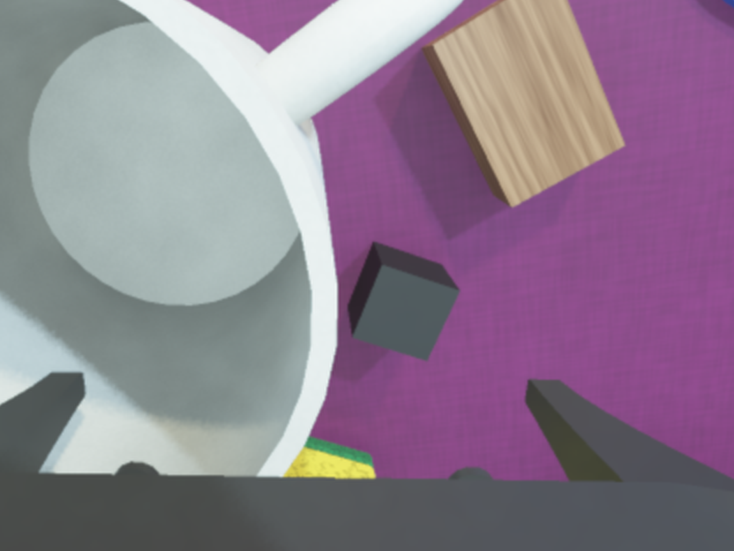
The block at (524, 90) sideways from the fingers: how far (inches)? Tell me briefly.
Something like 2.2 in right.
How much should the hand move up or down, in its own frame, to line up with the mug (inches)? Tell me briefly.
Approximately 1.0 in up.
what correction lines the end effector up with point (367, 152)? horizontal and vertical
Answer in inches. Tell me briefly.
Just 0.7 in right and 1.4 in up.
